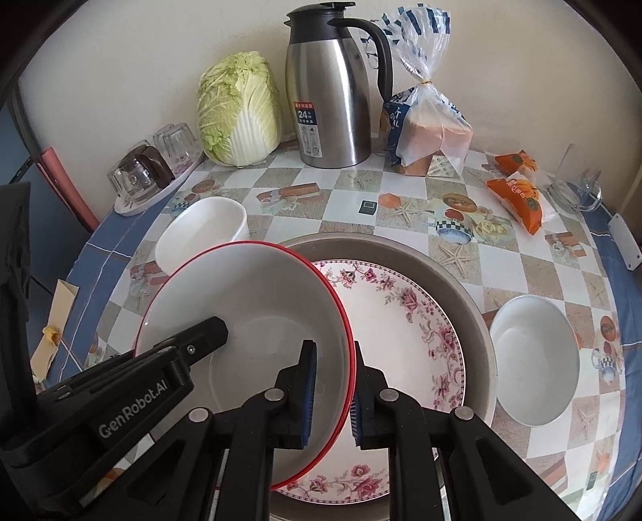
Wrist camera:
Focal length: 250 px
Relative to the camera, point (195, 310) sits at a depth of 13.1 centimetres.
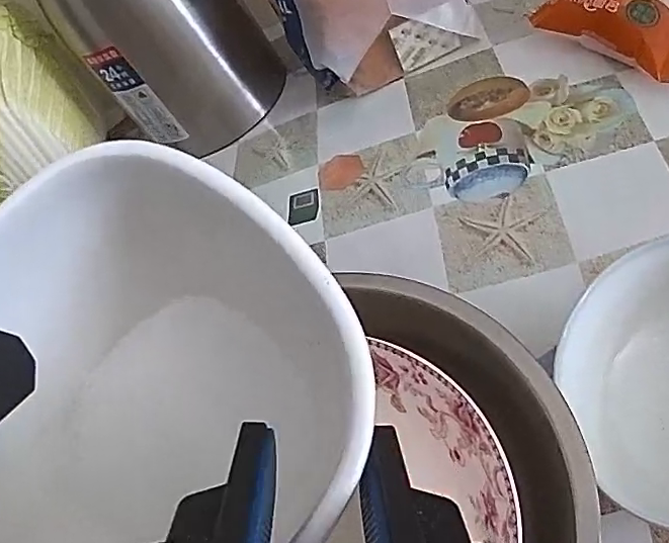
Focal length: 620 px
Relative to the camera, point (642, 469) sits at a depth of 21.7 centimetres.
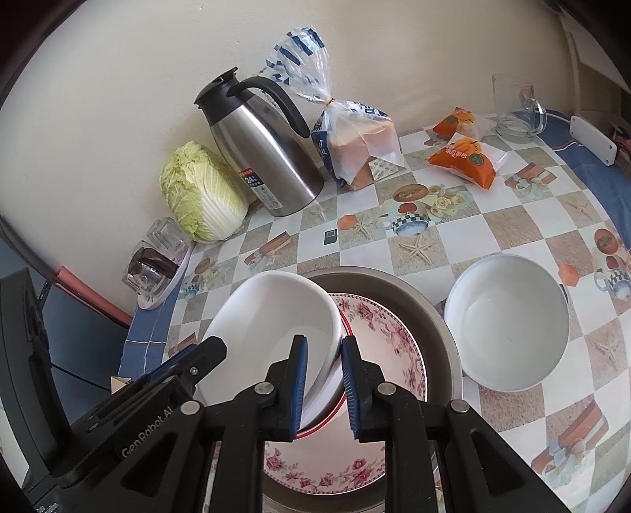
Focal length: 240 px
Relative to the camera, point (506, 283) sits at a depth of 17.0 centimetres.
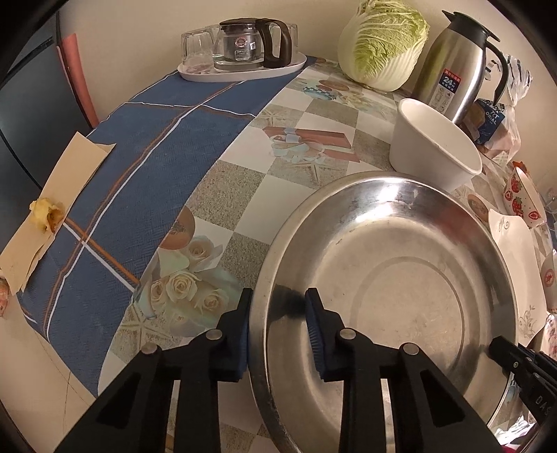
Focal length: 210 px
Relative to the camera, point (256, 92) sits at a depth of 25.5 centimetres.
